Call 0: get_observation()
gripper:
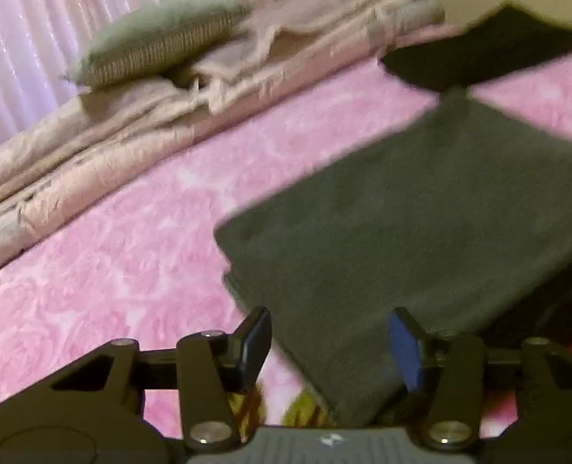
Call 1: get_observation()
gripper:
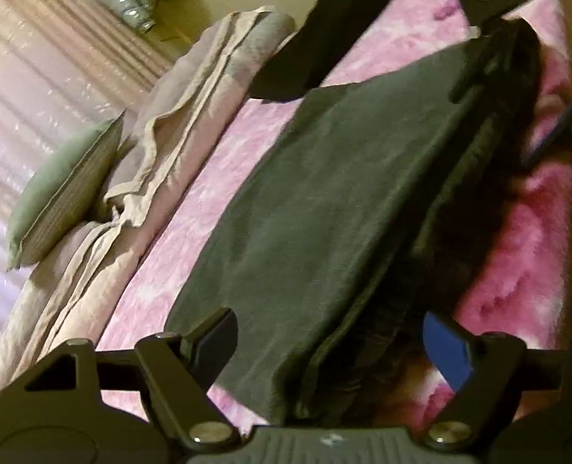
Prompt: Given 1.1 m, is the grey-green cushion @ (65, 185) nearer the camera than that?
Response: yes

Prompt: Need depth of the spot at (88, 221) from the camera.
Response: 0.739 m

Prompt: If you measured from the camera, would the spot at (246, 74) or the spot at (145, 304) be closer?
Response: the spot at (145, 304)

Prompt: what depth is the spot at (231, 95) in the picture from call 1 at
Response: 0.827 m

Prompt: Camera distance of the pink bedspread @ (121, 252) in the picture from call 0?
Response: 0.477 m

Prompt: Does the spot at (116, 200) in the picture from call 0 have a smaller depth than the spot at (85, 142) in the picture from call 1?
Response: yes

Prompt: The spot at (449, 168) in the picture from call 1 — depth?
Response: 0.185 m

